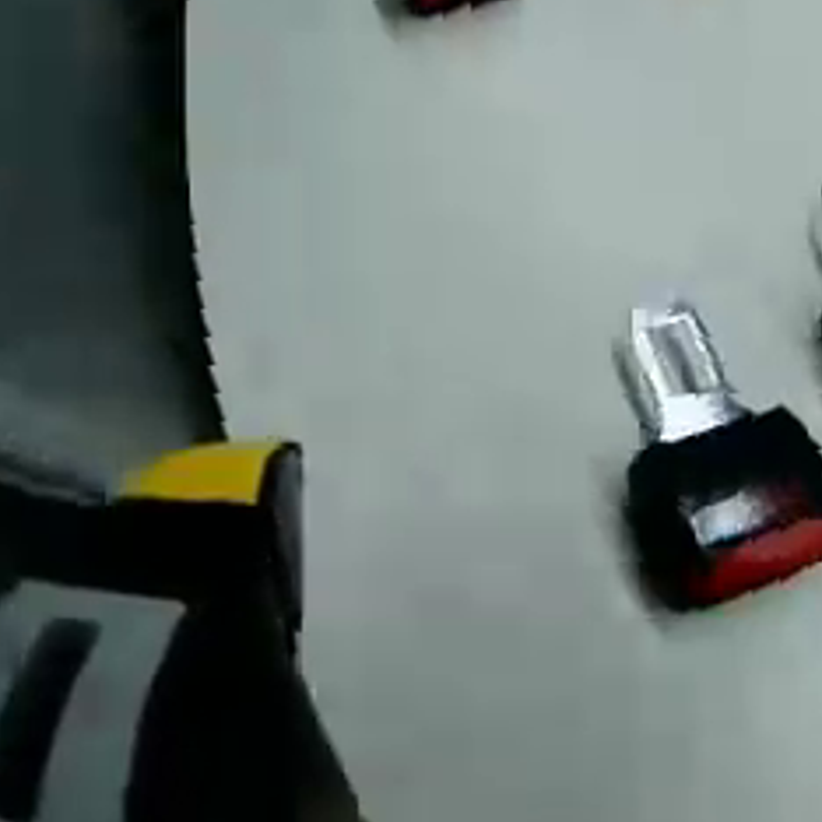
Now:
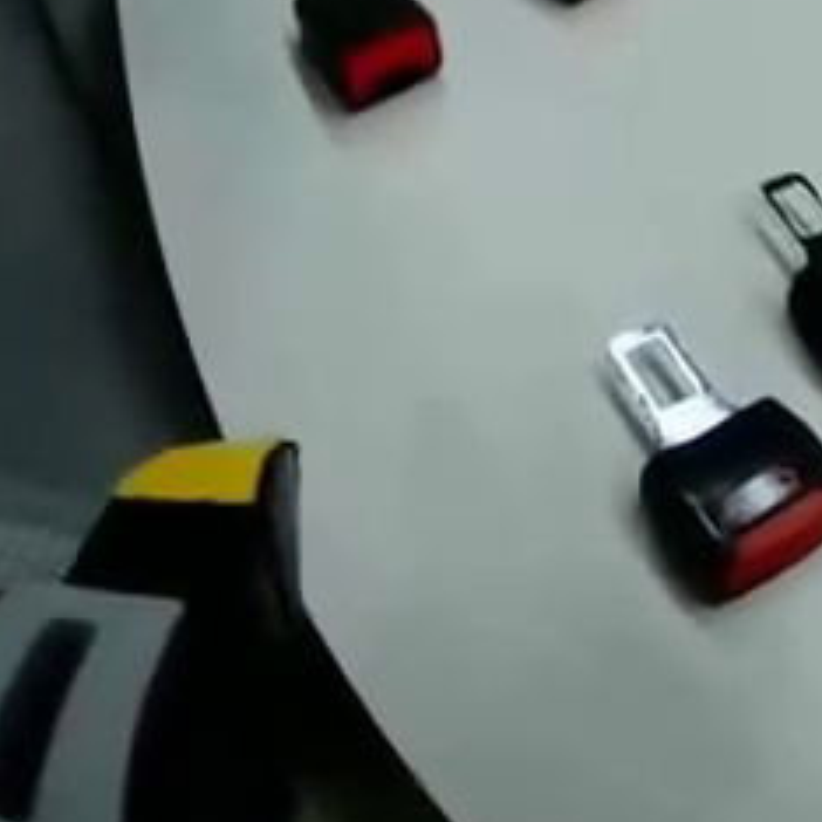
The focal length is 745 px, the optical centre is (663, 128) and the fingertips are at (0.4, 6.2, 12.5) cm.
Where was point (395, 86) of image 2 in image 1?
out of view
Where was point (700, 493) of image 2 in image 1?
[692, 495]
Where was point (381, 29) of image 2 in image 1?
out of view
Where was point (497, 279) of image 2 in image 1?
[535, 232]
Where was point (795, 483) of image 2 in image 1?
[793, 503]
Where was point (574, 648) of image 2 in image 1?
[533, 633]
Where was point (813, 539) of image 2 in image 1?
[800, 562]
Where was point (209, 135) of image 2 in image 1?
[269, 9]
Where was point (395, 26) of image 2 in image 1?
out of view
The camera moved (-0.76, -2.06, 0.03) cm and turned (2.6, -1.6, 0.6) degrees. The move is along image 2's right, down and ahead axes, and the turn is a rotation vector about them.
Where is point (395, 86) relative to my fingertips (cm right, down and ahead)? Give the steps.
In image 1: out of view, so can't triangulate
Depth ≈ 30.6 cm
Right of the camera ≈ -11.6 cm
Down from the camera ≈ -1.8 cm
Offset = (right, down, depth) − fingertips = (-11.6, -1.8, 30.6) − (0.4, 6.2, 12.5) = (-12.0, -8.0, 18.1) cm
Is that point where the fingertips would close? no
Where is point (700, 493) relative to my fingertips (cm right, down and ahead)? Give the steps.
In image 1: (692, 495)
Lens distortion: too large to triangulate
Depth ≈ 18.4 cm
Right of the camera ≈ 1.0 cm
Down from the camera ≈ 9.9 cm
Offset = (right, down, depth) − fingertips = (1.0, 9.9, 18.4) − (0.4, 6.2, 12.5) = (0.6, 3.7, 5.9) cm
Is that point where the fingertips would close? no
